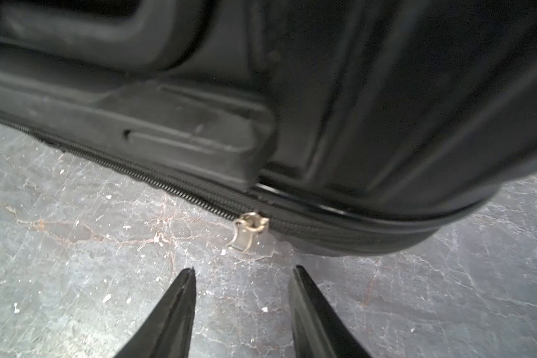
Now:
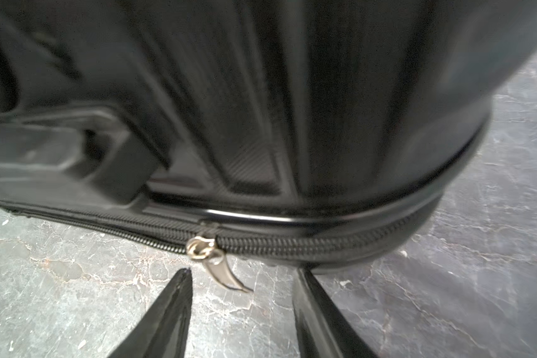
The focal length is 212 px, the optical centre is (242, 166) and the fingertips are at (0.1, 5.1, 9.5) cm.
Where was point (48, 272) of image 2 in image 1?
[47, 234]
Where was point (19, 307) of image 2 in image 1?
[16, 271]
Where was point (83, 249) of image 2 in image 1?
[87, 211]
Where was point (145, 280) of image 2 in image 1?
[167, 238]
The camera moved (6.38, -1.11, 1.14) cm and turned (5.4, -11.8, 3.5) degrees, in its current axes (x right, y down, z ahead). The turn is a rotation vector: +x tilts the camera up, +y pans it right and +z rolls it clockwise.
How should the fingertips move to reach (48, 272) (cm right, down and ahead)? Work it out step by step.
In image 1: (47, 234)
Lens distortion: small
With the camera's turn undone = (47, 234) rotated by (-5.4, 11.8, -3.5) degrees = (115, 254)
Disparity in x = 115 - 48 = 67 px
Pixels from centre = 115 - 242 = -127 px
Depth = (focal length × move right - pixels from centre × move ahead) / disparity = (212 × 6.38 - (-127) × 1.14) / 67 = (1352.56 - (-144.78)) / 67 = 1497.34 / 67 = 22.3 cm
Right of the camera ≈ -20.5 cm
Down from the camera ≈ 10.5 cm
Offset = (right, down, depth) - fingertips = (-20.5, 10.5, 22.3) - (0.1, 5.1, 9.5) = (-20.6, 5.4, 12.8) cm
Between the fingers? no
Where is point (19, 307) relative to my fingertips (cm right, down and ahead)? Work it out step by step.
In image 1: (16, 271)
Lens distortion: small
With the camera's turn undone = (16, 271) rotated by (-5.4, 11.8, -3.5) degrees = (91, 288)
Disparity in x = 91 - 19 = 72 px
Pixels from centre = 91 - 242 = -151 px
Depth = (focal length × move right - pixels from centre × move ahead) / disparity = (212 × 6.38 - (-151) × 1.14) / 72 = (1352.56 - (-172.14)) / 72 = 1524.7 / 72 = 21.2 cm
Right of the camera ≈ -22.4 cm
Down from the camera ≈ 13.4 cm
Offset = (right, down, depth) - fingertips = (-22.4, 13.4, 21.2) - (0.1, 5.1, 9.5) = (-22.5, 8.3, 11.7) cm
Between the fingers? no
